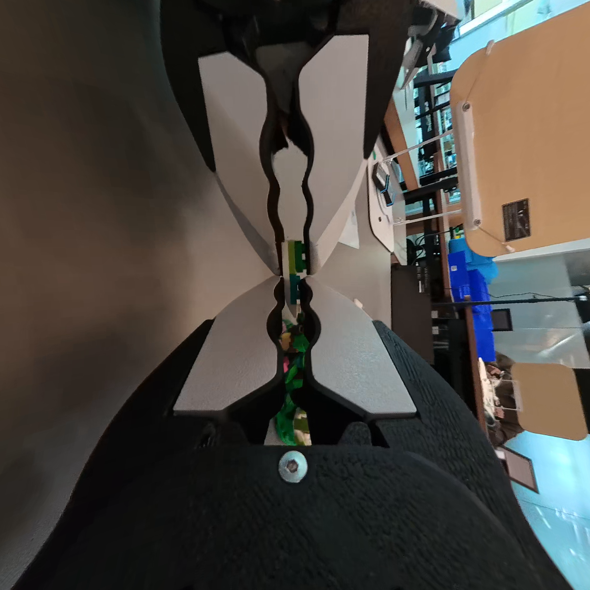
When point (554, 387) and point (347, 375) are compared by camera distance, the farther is point (554, 387).
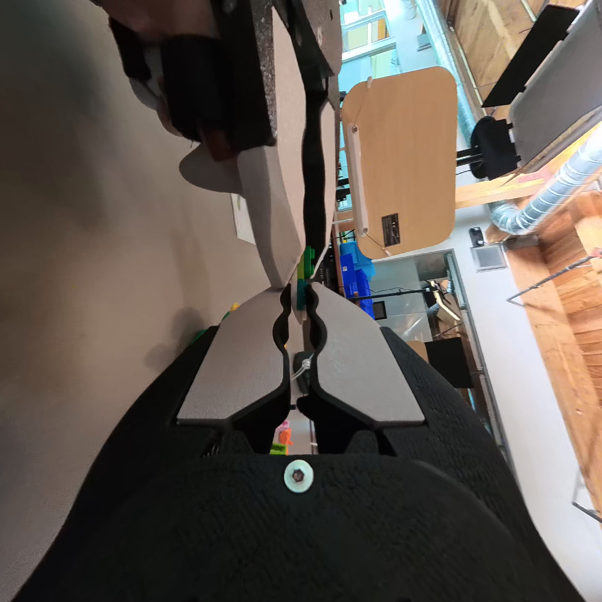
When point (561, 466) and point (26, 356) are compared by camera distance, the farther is point (561, 466).
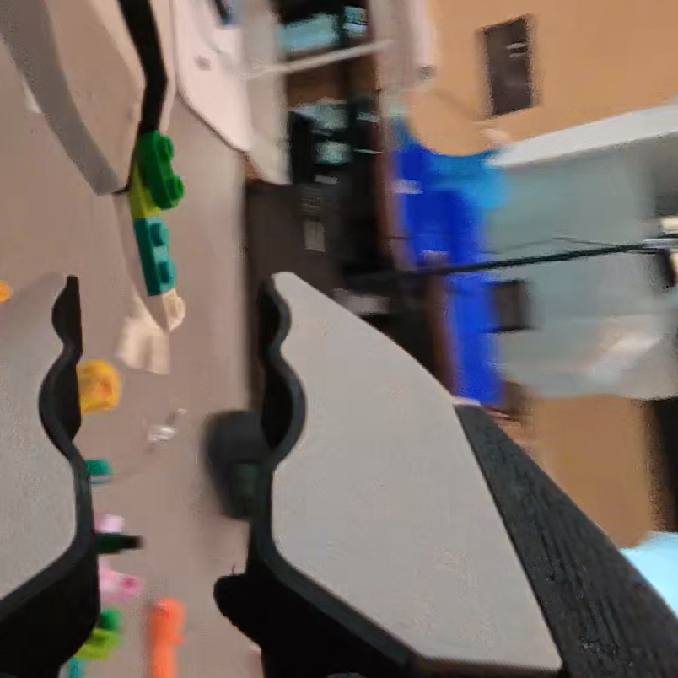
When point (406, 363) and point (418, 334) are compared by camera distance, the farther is point (418, 334).
